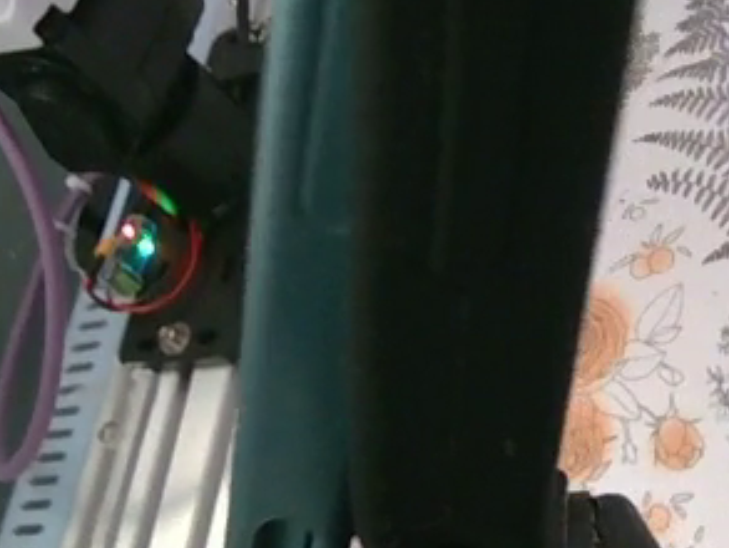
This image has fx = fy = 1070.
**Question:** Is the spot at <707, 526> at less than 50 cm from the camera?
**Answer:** Yes.

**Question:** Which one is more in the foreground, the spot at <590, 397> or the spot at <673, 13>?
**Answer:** spot at <590, 397>

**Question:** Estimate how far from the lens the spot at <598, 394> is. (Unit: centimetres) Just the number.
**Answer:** 38.4

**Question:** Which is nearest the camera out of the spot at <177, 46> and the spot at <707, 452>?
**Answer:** spot at <707, 452>

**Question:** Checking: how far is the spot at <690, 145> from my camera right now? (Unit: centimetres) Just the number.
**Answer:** 41.0

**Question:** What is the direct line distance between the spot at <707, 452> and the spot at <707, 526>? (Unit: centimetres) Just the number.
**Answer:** 2.5

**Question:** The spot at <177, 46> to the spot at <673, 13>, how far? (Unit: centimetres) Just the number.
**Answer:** 21.2

